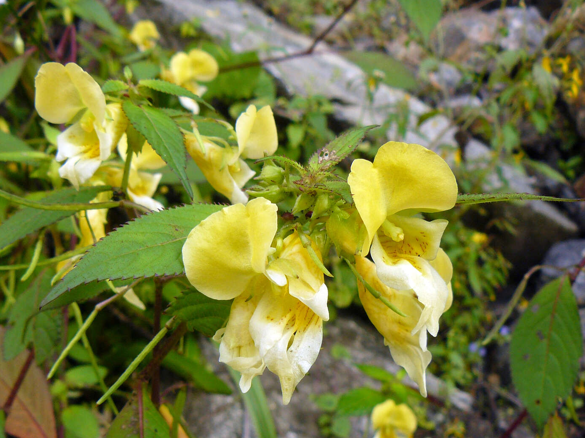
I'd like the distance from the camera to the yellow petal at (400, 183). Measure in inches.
4.3
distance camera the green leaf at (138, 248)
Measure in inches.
4.2
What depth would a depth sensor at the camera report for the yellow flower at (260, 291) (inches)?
4.5
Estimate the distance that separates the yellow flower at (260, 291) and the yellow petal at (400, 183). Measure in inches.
1.3
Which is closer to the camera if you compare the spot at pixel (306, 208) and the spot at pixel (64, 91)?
spot at pixel (306, 208)
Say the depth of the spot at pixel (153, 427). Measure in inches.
5.2
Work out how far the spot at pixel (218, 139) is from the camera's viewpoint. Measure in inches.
5.9
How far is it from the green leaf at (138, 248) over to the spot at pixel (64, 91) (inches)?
2.2
